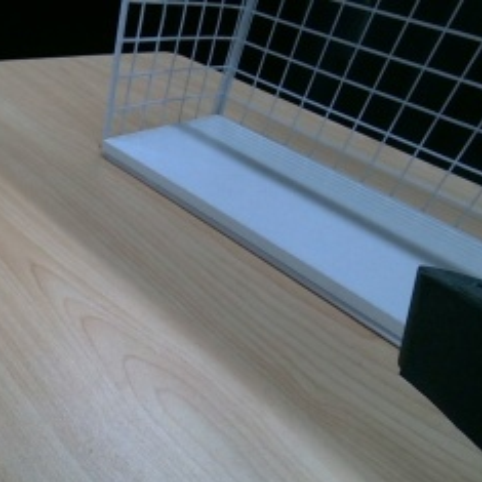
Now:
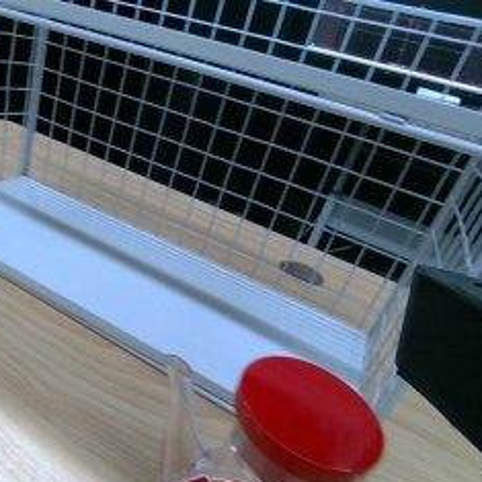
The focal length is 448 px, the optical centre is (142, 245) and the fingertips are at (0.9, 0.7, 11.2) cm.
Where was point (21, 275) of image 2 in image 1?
[249, 232]
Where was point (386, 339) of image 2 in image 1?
out of view
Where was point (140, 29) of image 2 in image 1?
out of view
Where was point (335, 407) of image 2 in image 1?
out of view
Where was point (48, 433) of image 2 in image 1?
[334, 452]
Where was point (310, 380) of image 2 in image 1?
out of view
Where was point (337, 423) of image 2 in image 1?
out of view
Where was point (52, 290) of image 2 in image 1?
[289, 253]
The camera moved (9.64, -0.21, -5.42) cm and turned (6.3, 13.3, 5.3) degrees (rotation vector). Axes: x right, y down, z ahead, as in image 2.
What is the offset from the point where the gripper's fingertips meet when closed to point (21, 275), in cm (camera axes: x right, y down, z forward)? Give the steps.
Match in image 1: (249, 232)
Lens distortion: small
Corrected for the turn = (249, 232) rotated by (-6.3, -13.3, -5.3) degrees = (144, 276)
Parallax in x = 144 - 21 = 123 px
Pixels from centre = 144 - 142 = 2 px
Depth = (focal length × move right - pixels from centre × move ahead) / parallax = (448 × 9.64 - 2 × (-5.42)) / 123 = (4318.72 - (-10.84)) / 123 = 4329.56 / 123 = 35.2 cm
Right of the camera = (x - centre x) × depth / focal length = (21 - 142) × 35.2 / 448 = -9.5 cm
Down from the camera = (y - centre y) × depth / focal length = (275 - 245) × 35.2 / 448 = 2.4 cm
From the fingertips = (right, down, depth) - fingertips = (-9.5, 2.4, 35.2) - (0.9, 0.7, 11.2) = (-10.4, 1.7, 24.0) cm
If I closed now, would that point be between the fingertips? no
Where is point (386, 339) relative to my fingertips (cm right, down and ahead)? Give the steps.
Match in image 1: out of view, so can't triangulate
Estimated depth ≈ 31.6 cm
Right of the camera ≈ 17.4 cm
Down from the camera ≈ 6.7 cm
From the fingertips = (right, down, depth) - fingertips = (17.4, 6.7, 31.6) - (0.9, 0.7, 11.2) = (16.5, 6.0, 20.4) cm
If I closed now, would that point be between the fingertips? no
